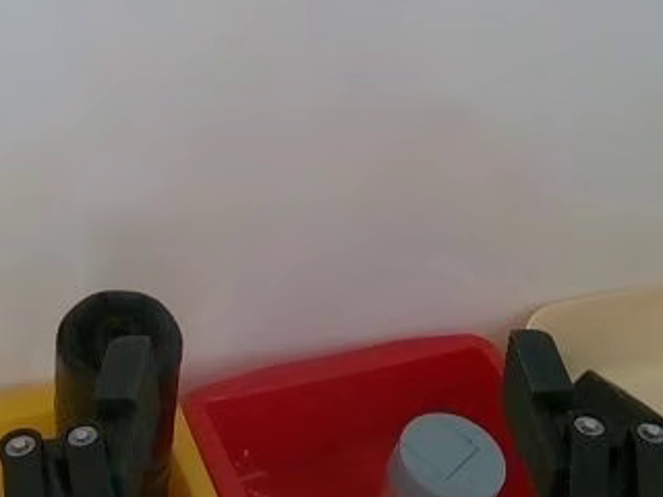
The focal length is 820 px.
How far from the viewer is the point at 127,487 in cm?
14.2

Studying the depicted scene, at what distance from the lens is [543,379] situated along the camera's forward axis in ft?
0.535

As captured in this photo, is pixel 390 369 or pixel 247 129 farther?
pixel 390 369

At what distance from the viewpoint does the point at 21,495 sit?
13.6cm

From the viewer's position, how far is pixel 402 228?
1.353 ft

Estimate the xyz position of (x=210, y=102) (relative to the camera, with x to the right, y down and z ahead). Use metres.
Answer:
(-0.047, -0.056, 0.317)

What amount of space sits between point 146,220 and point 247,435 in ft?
0.446

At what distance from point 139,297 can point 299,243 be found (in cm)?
11.6

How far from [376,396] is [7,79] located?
10.22 inches

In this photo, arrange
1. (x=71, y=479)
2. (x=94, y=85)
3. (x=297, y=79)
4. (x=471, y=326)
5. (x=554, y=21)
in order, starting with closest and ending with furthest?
(x=71, y=479), (x=94, y=85), (x=297, y=79), (x=554, y=21), (x=471, y=326)

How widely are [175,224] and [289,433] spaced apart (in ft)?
0.472

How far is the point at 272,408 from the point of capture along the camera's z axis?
416 millimetres

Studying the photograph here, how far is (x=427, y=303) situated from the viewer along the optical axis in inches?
18.09

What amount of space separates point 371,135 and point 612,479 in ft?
0.786

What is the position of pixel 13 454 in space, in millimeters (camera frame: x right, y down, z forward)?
(-57, 37, 143)

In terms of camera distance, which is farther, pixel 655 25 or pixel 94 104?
pixel 655 25

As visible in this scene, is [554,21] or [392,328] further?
[392,328]

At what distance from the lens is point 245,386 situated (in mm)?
405

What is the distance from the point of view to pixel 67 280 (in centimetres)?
35.0

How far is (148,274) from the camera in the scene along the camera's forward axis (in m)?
0.365

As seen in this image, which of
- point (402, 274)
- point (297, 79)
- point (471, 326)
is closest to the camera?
point (297, 79)

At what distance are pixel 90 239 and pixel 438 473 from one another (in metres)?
0.184

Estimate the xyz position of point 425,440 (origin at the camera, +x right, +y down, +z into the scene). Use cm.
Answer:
(4.4, 8.9, 37.8)
